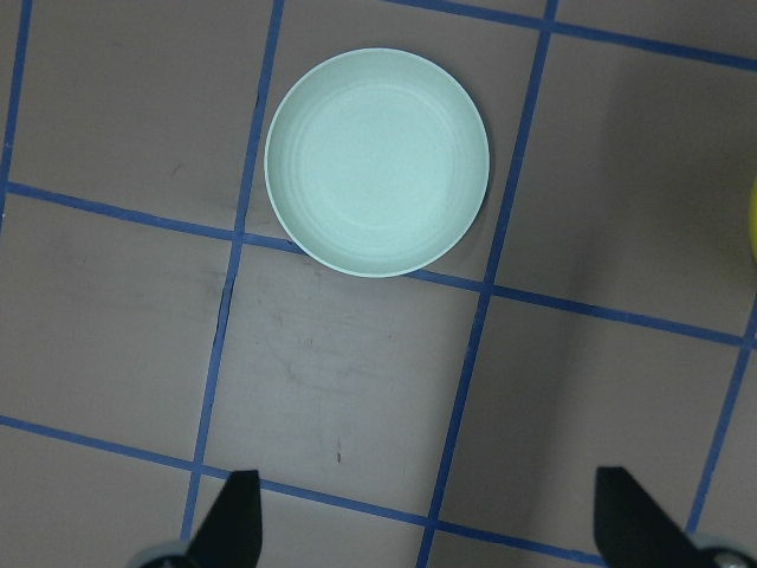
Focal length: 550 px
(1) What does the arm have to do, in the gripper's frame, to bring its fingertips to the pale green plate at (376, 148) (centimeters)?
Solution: 2.0 centimetres left, 14.4 centimetres up and 36.2 centimetres forward, relative to the hand.
